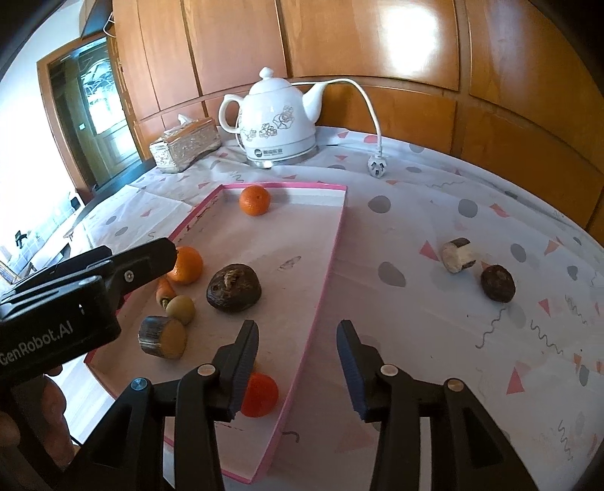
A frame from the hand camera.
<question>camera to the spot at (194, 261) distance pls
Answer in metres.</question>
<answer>Close to 0.214 metres.</answer>
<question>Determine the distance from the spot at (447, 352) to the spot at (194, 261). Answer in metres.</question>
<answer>About 0.243 metres, straight-line.</answer>
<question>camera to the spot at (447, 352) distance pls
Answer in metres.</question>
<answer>I'd estimate 0.148 metres.</answer>
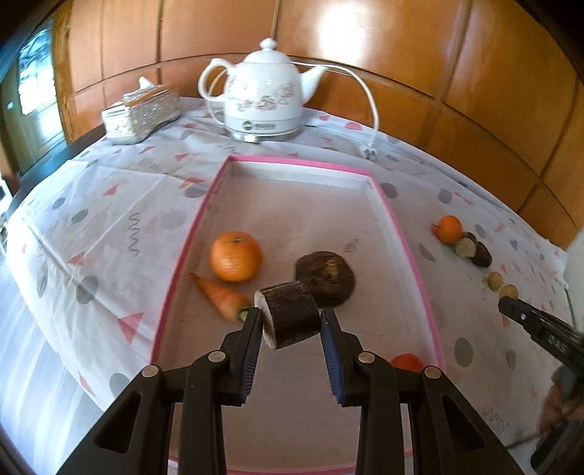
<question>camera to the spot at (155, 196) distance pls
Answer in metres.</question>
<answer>Close to 0.235 metres.</answer>
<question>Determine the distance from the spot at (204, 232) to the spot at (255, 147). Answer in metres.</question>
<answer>About 0.187 metres, straight-line.</answer>
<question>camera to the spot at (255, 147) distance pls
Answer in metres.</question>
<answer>I'd estimate 0.310 metres.</answer>
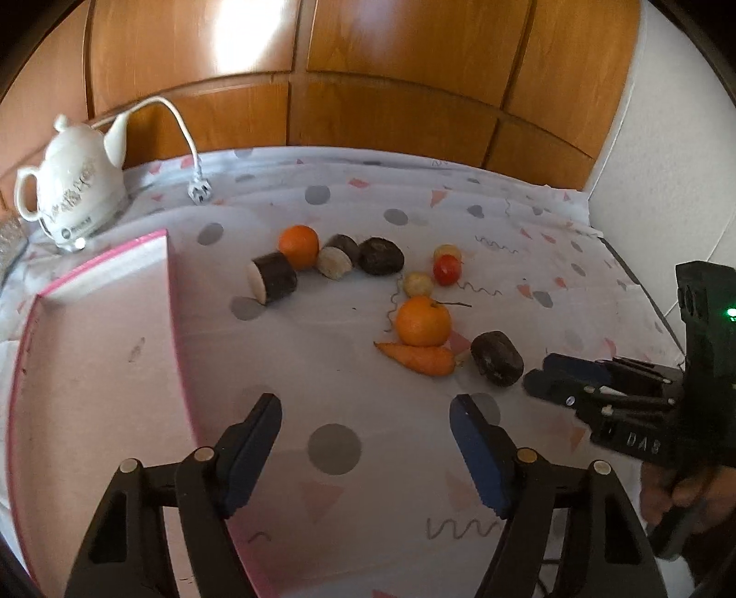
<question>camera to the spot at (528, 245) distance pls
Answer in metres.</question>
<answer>Close to 0.357 metres.</answer>
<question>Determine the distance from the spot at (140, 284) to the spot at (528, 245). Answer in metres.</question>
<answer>About 0.479 metres, straight-line.</answer>
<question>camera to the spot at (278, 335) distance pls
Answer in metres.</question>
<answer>I'd estimate 0.191 metres.</answer>
